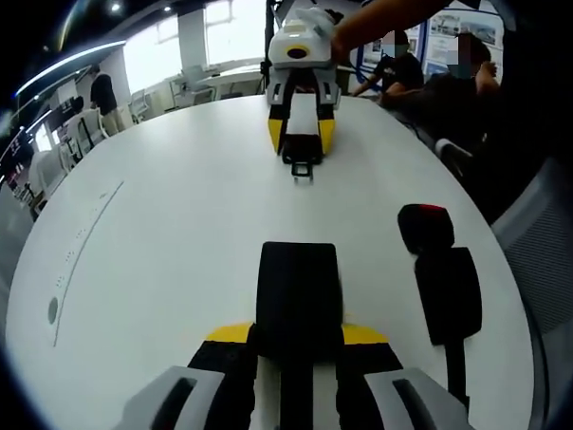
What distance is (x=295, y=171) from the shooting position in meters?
0.23

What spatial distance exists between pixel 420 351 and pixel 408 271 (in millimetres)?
70

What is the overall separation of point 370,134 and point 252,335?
36.7 cm

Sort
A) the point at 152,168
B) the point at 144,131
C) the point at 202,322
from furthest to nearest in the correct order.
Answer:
the point at 144,131 > the point at 152,168 > the point at 202,322

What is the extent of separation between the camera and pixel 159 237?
0.587 feet

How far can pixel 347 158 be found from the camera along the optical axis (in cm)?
26.6

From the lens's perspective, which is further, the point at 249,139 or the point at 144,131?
the point at 144,131

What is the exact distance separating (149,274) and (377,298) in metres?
0.20

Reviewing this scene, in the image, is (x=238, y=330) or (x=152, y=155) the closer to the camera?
(x=238, y=330)

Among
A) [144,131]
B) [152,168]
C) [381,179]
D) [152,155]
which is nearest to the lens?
[381,179]

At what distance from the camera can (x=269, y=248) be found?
0.12 metres

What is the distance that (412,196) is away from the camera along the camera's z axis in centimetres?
21.0

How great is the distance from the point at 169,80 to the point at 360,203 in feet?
15.56

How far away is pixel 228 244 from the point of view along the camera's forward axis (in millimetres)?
171

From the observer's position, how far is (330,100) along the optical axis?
0.746ft

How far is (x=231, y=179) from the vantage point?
23.7cm

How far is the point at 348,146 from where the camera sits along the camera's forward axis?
29.1 centimetres

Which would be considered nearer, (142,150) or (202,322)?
(202,322)

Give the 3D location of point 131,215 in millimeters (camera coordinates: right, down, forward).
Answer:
(-204, -4, 206)

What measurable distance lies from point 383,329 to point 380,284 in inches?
1.47

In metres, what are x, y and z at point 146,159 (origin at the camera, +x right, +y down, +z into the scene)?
(-0.272, -0.112, 0.312)

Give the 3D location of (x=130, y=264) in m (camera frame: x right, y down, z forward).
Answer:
(-0.161, 0.047, 0.156)

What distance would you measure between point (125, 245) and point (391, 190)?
318mm
